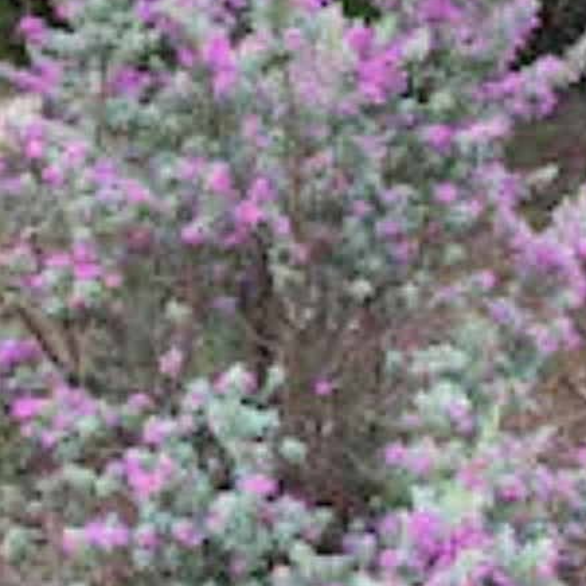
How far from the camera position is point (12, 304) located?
2633 mm

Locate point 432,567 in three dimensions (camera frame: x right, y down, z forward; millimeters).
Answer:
(257, 509, 2021)

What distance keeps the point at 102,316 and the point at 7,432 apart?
0.81 metres

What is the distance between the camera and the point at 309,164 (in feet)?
7.63

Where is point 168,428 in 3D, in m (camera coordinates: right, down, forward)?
(-0.25, 0.27, 2.18)

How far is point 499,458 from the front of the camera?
2260 mm

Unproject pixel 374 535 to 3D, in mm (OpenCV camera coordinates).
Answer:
(183, 549, 2467)

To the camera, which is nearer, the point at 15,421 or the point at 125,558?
the point at 125,558

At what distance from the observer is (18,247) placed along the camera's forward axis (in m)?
2.46

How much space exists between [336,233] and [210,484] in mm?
644

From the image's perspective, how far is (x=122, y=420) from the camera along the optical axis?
238cm

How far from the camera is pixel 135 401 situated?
7.66 feet

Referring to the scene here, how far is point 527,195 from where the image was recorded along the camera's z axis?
2.80m

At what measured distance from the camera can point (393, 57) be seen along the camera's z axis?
2356mm

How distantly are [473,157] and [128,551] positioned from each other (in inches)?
47.3

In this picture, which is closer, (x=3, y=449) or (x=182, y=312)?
(x=182, y=312)

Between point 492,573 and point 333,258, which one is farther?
point 333,258

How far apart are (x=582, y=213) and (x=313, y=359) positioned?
2.24 ft

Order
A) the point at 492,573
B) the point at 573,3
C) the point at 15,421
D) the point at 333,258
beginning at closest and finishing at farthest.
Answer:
the point at 492,573, the point at 333,258, the point at 15,421, the point at 573,3

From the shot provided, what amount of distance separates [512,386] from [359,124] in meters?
0.71

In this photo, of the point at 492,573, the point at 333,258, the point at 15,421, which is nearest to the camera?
the point at 492,573

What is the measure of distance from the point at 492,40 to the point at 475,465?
1.03m

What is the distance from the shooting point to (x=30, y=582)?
295 centimetres
